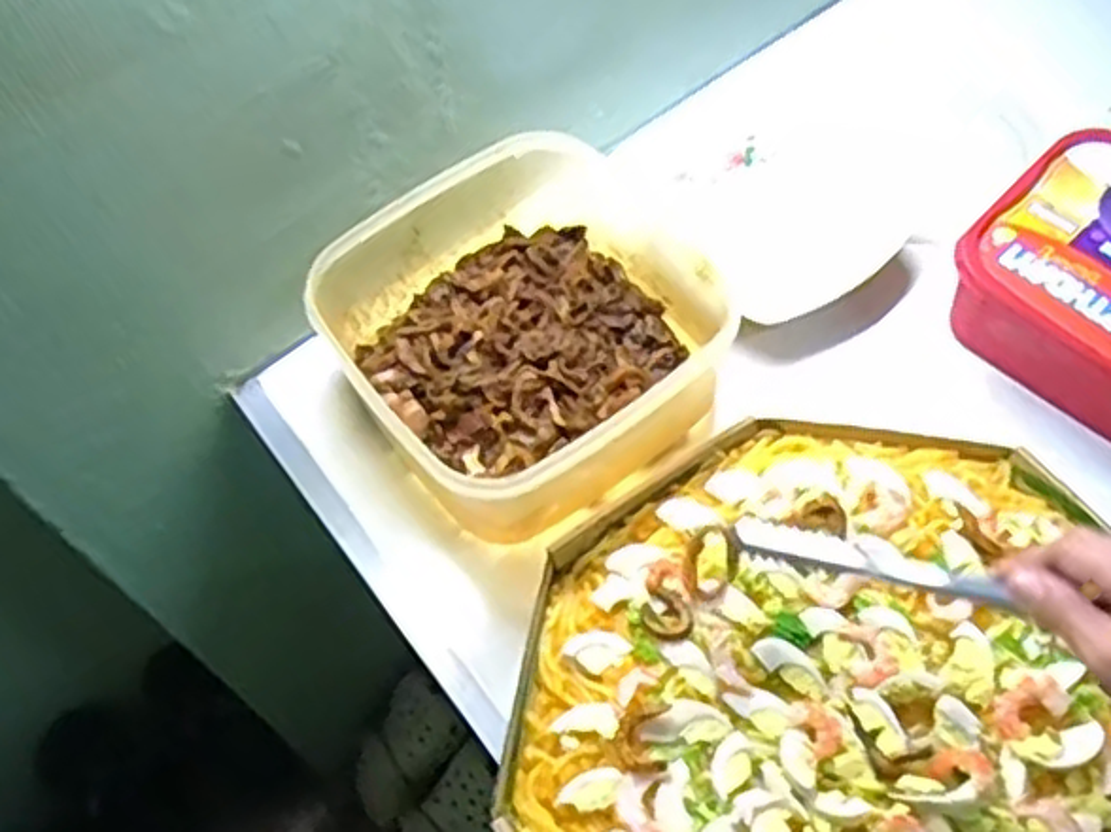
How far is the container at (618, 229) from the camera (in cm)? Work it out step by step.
Edges: (380, 429), (684, 228)
Real span ≈ 22.7 cm
Span in the image = √((684 - 380)² + (429 - 228)²) = 364 px
Focal length ≈ 1070 px
Distance from the camera = focal length × real span / span in the image = 1070 × 22.7 / 364 = 66.7 cm
